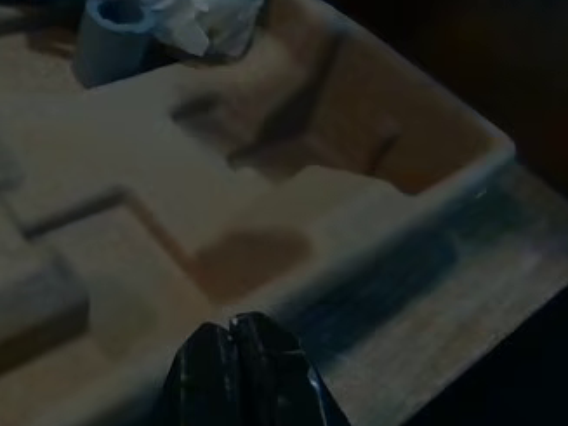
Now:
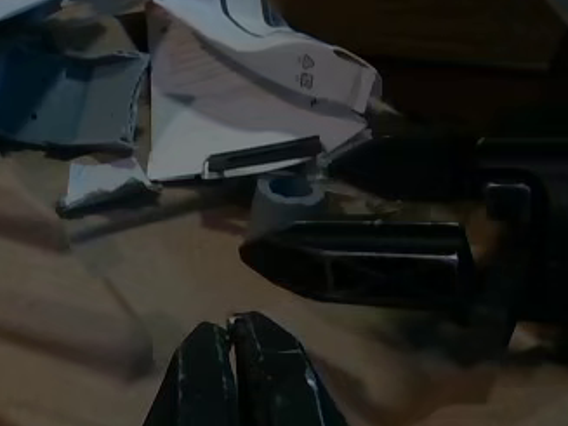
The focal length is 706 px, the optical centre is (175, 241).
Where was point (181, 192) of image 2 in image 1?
[7, 10]
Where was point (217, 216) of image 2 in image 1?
[44, 38]
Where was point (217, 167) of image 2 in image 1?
out of view
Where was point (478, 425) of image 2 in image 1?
[276, 226]
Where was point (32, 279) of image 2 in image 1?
out of view
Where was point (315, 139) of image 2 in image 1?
out of view
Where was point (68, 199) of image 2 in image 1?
out of view
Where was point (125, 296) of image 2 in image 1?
out of view
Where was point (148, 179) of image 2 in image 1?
out of view
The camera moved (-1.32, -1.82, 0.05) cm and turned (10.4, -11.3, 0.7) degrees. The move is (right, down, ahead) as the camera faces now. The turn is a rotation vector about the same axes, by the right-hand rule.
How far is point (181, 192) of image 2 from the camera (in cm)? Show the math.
Same point in image 1: (7, 10)
Lens distortion: small
Corrected for the turn = (7, 10) rotated by (-10.4, 11.3, -0.7) degrees = (152, 151)
Parallax in y = 151 − 192 = -41 px
Pixels from centre = 151 − 241 = -90 px
Depth = (focal length × move down − pixels from centre × move ahead) ÷ parallax = (706 × (-1.82) − (-90) × 0.05) ÷ (-41) = (-1284.92 − (-4.5)) ÷ (-41) = -1280.42 ÷ (-41) = 31.2 cm
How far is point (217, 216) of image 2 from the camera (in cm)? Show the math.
Same point in image 1: (44, 38)
Lens distortion: small
Corrected for the turn = (44, 38) rotated by (-10.4, 11.3, -0.7) degrees = (186, 174)
Parallax in y = 174 − 216 = -42 px
Pixels from centre = 174 − 241 = -67 px
Depth = (focal length × move down − pixels from centre × move ahead) ÷ parallax = (706 × (-1.82) − (-67) × 0.05) ÷ (-42) = (-1284.92 − (-3.35)) ÷ (-42) = -1281.57 ÷ (-42) = 30.5 cm
